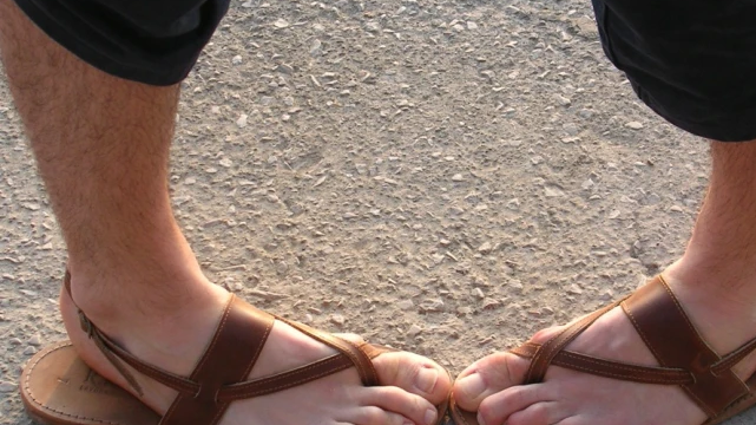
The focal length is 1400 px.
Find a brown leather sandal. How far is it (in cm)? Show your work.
Pixel: (197, 394)
Edge pixels: (24, 391), (445, 401)
Size in the image = sqrt((445 - 24)**2 + (401 - 391)**2) = 421 px
Physical size ~ 27.6 cm
Depth = focal length * physical size / size in the image = 1400 * 27.6 / 421 = 91.8 cm
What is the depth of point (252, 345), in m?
0.91
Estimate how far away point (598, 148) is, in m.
1.14
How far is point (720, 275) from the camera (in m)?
0.91
